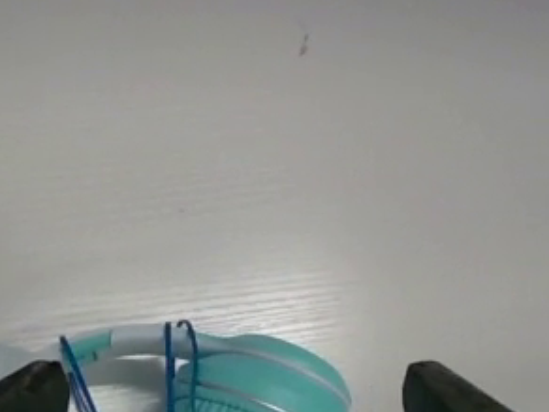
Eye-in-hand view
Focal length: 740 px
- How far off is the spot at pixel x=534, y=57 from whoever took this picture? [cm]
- 55.7 centimeters.
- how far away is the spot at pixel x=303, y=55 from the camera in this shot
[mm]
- 482 millimeters.
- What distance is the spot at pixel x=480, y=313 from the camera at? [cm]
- 43.9 centimeters.
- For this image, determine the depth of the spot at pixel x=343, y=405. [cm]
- 31.4 centimeters.
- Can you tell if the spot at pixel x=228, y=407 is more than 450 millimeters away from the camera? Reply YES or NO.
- NO.
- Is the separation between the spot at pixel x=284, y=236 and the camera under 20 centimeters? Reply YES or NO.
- NO.
